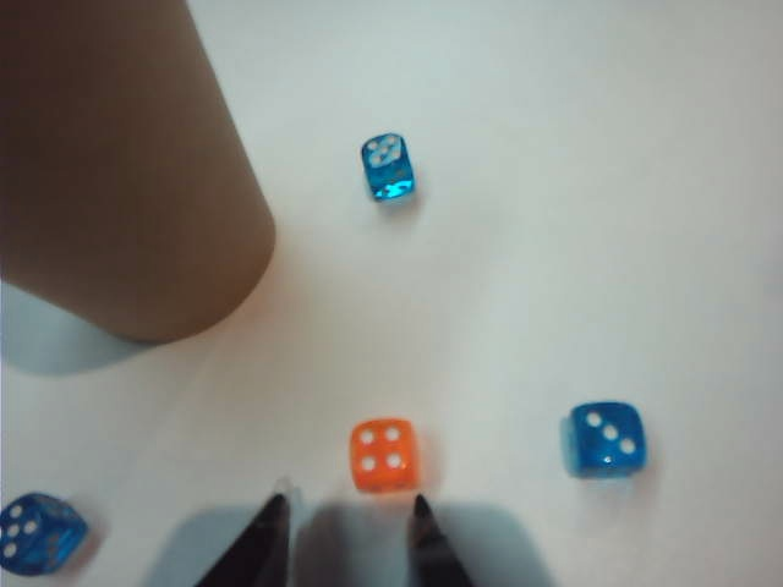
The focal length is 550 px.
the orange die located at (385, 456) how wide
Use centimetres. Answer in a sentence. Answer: It measures about 1.2 cm.
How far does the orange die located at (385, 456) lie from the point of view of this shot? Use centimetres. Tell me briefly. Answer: Roughly 10.2 cm.
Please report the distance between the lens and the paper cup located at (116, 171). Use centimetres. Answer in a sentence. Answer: Its depth is about 8.8 cm.
